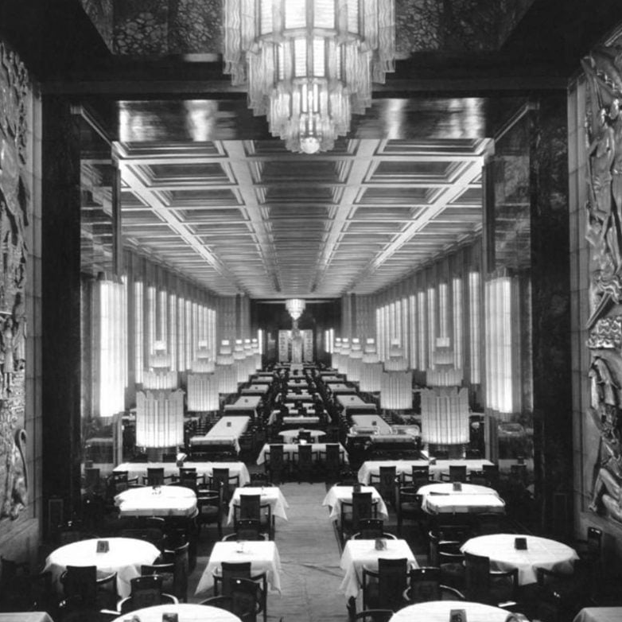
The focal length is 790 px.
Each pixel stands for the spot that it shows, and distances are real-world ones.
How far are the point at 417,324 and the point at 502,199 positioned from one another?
22314mm

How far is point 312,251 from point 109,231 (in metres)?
13.6

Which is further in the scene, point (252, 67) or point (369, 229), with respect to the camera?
point (369, 229)

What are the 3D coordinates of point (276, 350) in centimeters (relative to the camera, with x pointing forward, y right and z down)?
(6690, -295, 336)

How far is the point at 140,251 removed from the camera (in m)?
25.2

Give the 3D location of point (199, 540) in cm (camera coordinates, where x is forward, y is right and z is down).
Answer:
(1184, -169, 347)

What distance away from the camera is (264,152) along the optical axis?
1277cm

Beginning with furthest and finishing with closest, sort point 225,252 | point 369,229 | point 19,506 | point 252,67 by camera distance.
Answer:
point 225,252 → point 369,229 → point 19,506 → point 252,67

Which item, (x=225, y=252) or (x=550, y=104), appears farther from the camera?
(x=225, y=252)

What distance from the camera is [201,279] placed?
118ft

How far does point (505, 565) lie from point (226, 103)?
20.0 feet

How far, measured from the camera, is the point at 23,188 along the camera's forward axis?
823cm

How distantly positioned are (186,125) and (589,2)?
17.3 ft

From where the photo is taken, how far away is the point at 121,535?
8.82m

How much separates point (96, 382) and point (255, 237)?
1138 cm

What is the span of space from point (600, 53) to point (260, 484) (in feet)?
25.3

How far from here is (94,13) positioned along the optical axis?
821 centimetres

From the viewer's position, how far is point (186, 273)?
32809mm

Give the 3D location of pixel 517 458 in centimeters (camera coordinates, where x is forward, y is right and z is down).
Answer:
(1049, 276, 197)

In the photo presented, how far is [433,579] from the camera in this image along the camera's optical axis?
6.84 metres

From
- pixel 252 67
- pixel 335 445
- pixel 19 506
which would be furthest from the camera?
pixel 335 445

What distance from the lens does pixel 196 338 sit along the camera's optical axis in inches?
1549
